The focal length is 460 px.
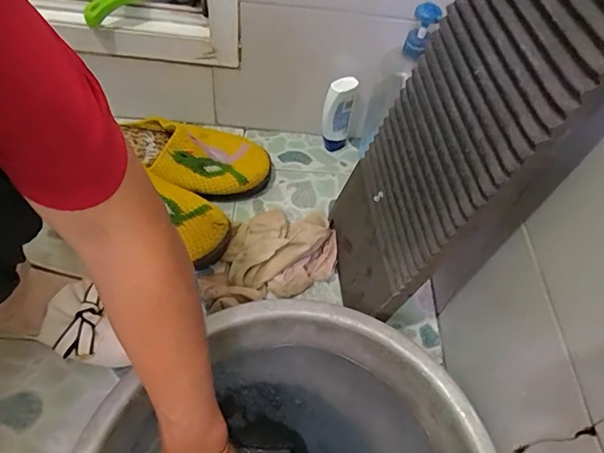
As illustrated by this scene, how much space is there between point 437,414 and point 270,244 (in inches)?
11.40

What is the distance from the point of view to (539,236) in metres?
0.39

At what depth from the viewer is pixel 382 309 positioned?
50.9 cm

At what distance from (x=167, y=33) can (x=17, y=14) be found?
497 mm

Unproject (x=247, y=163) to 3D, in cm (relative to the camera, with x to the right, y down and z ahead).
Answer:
(-8.2, -9.5, 69.0)

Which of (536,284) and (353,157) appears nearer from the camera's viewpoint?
(536,284)

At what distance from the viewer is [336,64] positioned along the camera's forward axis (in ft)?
2.34

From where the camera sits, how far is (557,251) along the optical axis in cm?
37.2

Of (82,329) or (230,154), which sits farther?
(230,154)

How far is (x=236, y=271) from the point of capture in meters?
0.60

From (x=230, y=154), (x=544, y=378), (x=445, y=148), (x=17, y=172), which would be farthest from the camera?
(x=230, y=154)

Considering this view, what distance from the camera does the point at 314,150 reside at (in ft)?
2.51

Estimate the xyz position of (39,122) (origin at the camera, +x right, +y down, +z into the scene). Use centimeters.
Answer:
(-13.2, -5.2, 23.1)

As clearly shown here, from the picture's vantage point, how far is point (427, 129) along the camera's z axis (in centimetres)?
44.3

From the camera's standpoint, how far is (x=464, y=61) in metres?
0.39

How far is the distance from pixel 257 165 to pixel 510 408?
17.90 inches

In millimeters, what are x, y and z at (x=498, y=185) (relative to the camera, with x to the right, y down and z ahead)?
(143, -30, 339)

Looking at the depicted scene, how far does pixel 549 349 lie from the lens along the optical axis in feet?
1.20

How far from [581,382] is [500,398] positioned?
4.93 inches

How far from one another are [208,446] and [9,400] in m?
0.27

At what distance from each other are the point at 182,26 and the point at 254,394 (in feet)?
1.74

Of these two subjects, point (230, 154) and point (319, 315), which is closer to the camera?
point (319, 315)

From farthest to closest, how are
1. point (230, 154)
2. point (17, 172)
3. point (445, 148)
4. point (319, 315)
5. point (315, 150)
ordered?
point (315, 150)
point (230, 154)
point (319, 315)
point (445, 148)
point (17, 172)
